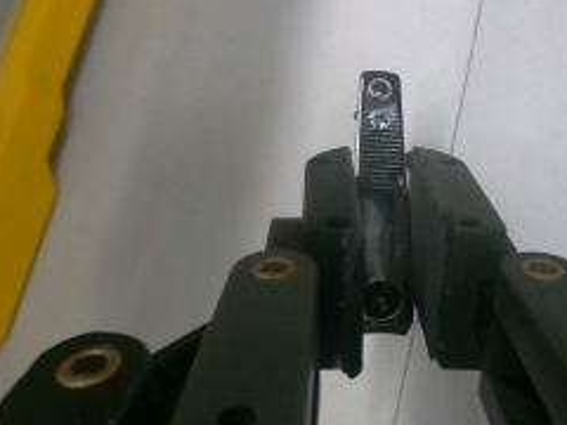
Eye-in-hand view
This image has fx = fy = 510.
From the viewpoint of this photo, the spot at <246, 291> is 3.0 in away.
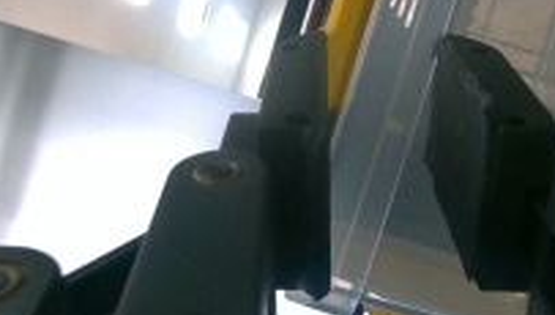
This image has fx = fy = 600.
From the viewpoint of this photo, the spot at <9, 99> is 62.6 in away.
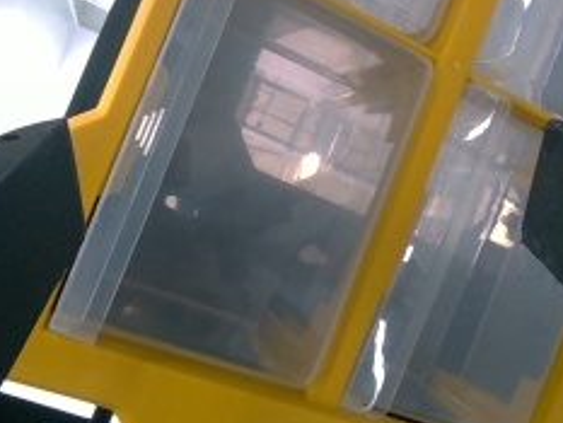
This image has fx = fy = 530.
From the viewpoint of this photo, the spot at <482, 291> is 7.5 in away.
